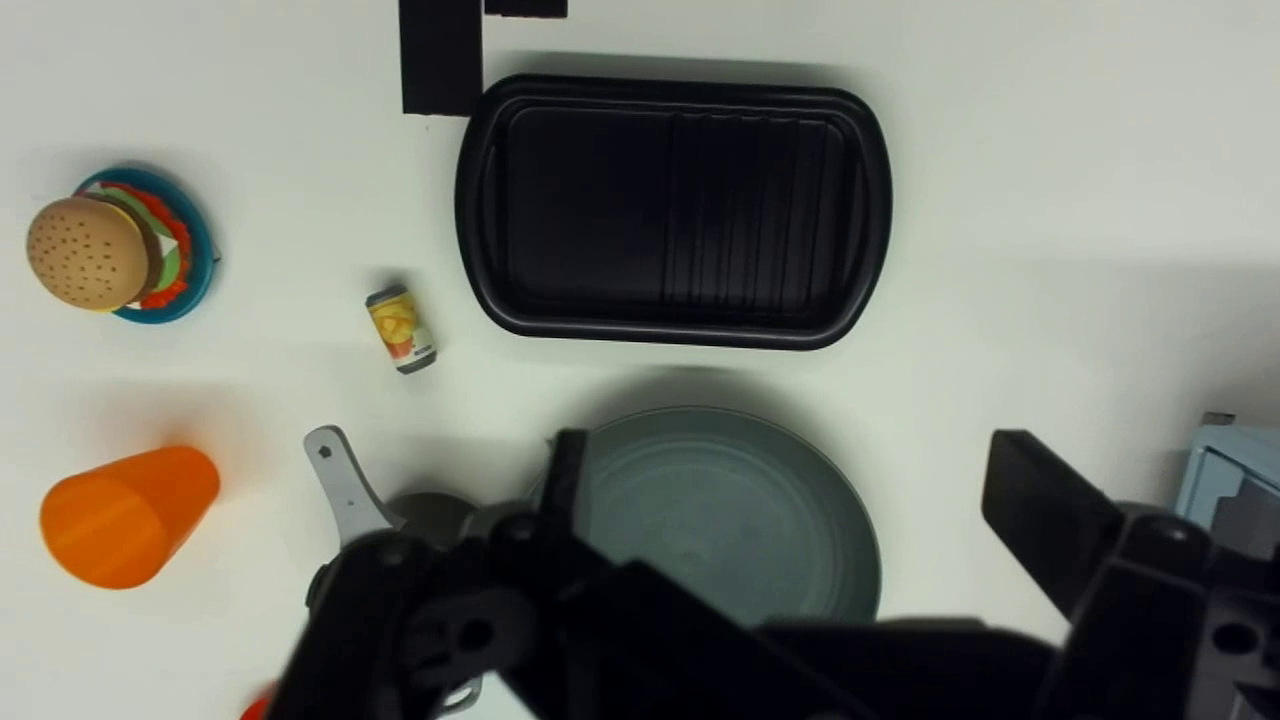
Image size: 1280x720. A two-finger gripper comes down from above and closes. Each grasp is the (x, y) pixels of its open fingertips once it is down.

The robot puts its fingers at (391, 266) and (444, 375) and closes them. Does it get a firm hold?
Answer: Yes

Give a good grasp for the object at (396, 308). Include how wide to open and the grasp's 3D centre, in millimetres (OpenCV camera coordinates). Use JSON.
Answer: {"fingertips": [[367, 343], [450, 304]], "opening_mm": 63, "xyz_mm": [-153, -25, 478]}

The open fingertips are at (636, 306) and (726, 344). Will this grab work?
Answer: No

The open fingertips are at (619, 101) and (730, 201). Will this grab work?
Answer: No

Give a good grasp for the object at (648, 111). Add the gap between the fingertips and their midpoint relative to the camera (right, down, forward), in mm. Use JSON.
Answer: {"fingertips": [[670, 227], [680, 73]], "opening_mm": 90, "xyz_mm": [20, -127, 444]}

